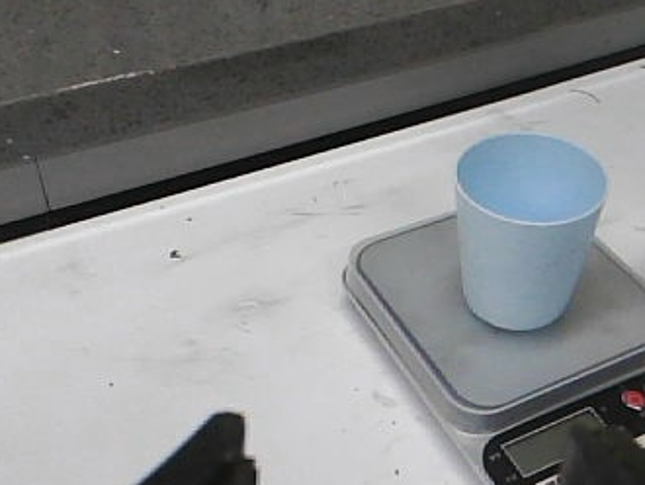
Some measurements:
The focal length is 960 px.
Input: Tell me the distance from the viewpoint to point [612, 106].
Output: 28.8 in
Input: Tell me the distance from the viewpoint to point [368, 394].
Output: 20.2 in
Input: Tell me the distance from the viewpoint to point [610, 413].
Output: 18.3 in
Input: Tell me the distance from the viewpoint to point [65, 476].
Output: 19.1 in
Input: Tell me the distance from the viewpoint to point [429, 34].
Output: 26.3 in
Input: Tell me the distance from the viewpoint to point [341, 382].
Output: 20.6 in
